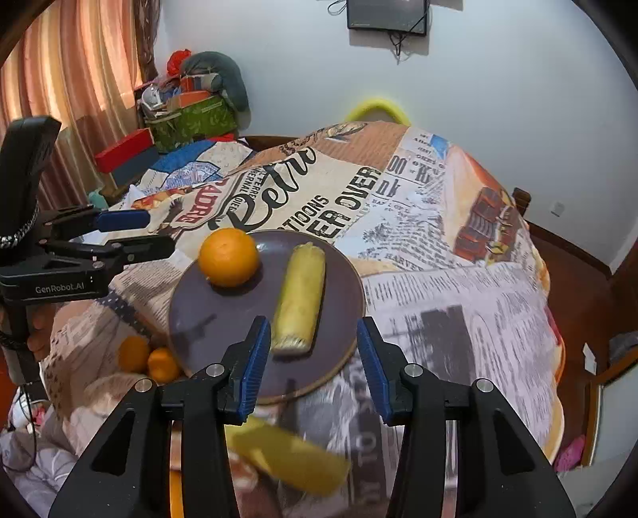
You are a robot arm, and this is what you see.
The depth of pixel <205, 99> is 1.203 m.
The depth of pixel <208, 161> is 0.864 m.
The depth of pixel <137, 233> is 0.341 m.
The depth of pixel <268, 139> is 0.880 m.
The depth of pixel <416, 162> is 0.441 m.
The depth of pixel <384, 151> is 0.456 m.
